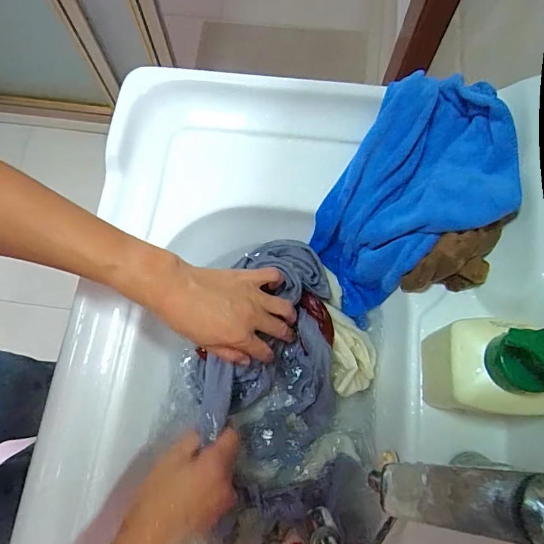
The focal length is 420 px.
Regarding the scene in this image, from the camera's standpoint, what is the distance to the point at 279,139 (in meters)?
0.505

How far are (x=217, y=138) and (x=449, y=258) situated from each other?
0.300 metres

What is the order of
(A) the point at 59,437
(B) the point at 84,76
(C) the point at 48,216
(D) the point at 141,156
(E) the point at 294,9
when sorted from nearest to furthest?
(C) the point at 48,216, (A) the point at 59,437, (D) the point at 141,156, (B) the point at 84,76, (E) the point at 294,9

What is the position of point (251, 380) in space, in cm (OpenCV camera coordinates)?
(-2.3, 12.6, 48.0)

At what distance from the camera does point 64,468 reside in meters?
0.393

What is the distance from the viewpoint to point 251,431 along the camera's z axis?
0.484 meters

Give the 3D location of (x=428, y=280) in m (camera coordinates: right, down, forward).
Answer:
(0.164, 0.009, 0.437)

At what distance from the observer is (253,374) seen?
18.79 inches

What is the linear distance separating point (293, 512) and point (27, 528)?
25.7 cm

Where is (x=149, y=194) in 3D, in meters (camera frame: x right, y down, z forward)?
(-0.144, -0.092, 0.492)

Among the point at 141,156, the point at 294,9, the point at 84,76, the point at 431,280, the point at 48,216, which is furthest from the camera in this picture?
the point at 294,9

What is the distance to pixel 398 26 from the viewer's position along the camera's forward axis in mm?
1446

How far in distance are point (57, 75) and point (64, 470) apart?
118.3 centimetres

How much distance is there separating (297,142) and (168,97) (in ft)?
0.533

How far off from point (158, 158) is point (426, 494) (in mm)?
435

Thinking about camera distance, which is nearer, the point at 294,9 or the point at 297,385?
the point at 297,385

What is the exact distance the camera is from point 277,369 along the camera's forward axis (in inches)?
19.34

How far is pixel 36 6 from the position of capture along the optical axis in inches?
39.89

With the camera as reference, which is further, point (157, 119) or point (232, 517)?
point (157, 119)

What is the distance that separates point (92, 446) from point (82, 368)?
76 mm

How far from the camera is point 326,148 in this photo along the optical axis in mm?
499

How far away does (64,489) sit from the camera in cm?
38.9

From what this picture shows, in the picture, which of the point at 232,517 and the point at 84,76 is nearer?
the point at 232,517
